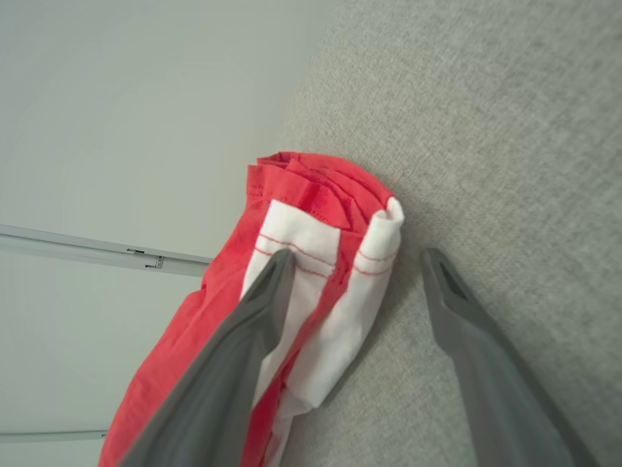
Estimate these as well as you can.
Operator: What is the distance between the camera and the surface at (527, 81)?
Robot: 7.4 cm
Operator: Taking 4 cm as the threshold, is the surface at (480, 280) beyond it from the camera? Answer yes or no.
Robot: yes
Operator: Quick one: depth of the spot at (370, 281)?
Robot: 9.8 cm
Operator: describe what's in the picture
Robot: A wrist or gripper camera looks at a bunched red and white piece of fabric on a grey textured surface, with two dark gripper fingers in the foreground and pale panels at the left.
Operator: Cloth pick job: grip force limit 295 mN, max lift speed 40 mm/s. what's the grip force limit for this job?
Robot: The grip force limit is 295 mN.
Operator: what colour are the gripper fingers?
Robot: They're dark grey.
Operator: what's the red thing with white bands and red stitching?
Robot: It's a folded or bunched piece of fabric, possibly a garment.
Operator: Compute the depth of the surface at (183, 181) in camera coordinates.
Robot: 65.2 cm
